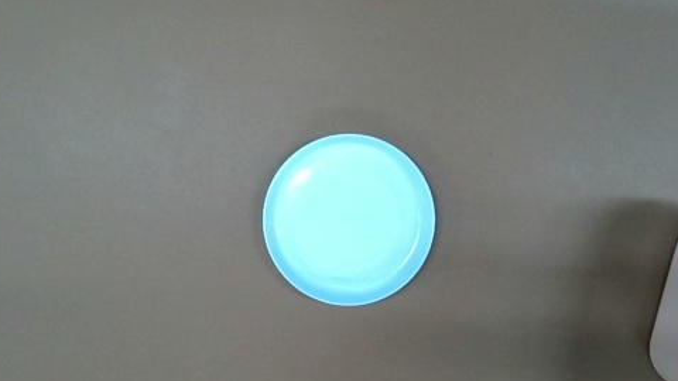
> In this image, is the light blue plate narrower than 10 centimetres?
no
